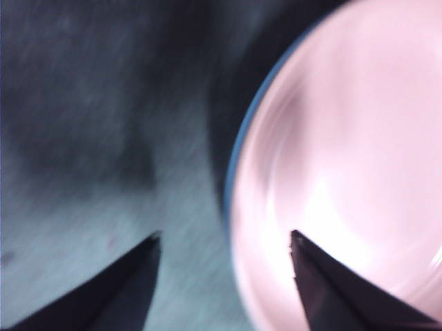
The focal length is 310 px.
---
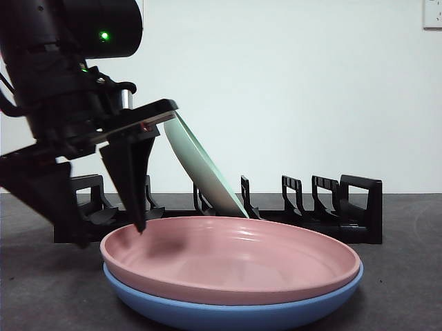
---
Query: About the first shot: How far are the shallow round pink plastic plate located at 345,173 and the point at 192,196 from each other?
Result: 3.3 inches
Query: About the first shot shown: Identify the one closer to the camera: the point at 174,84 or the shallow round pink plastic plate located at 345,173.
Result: the point at 174,84
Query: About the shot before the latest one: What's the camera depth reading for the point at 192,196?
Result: 6.2 inches
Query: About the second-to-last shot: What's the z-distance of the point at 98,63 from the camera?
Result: 5.2 inches
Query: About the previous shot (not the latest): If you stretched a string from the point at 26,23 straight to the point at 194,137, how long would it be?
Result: 3.2 inches
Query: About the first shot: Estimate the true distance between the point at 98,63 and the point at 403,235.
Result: 7.5 inches
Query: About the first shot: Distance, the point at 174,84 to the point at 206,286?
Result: 4.2 inches
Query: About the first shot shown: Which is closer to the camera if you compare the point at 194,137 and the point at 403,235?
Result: the point at 194,137
